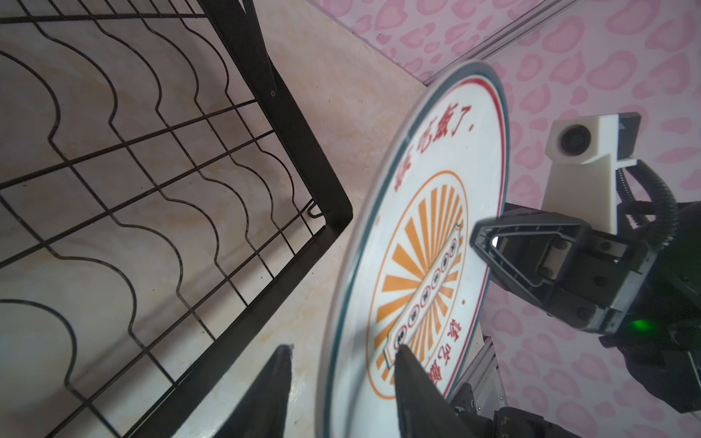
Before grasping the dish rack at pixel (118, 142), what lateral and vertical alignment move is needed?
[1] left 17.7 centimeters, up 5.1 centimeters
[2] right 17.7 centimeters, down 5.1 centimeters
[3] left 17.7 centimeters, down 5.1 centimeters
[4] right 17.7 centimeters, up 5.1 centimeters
[1]

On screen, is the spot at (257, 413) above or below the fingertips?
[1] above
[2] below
[2]

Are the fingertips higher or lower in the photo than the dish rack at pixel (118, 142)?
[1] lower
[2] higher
[1]

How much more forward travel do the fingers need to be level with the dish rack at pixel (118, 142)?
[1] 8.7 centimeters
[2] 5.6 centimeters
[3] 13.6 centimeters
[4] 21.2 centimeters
[3]

